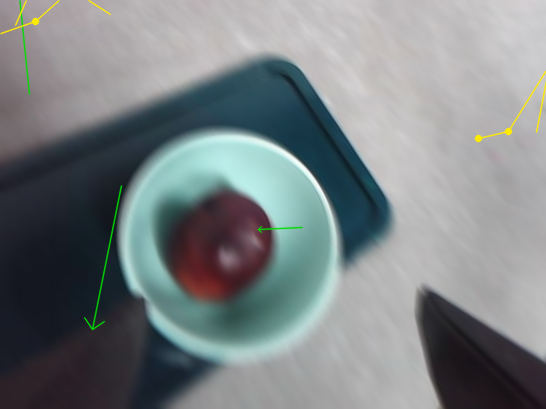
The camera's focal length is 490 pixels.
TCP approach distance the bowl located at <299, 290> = 14 centimeters
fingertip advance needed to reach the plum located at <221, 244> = 13 centimeters
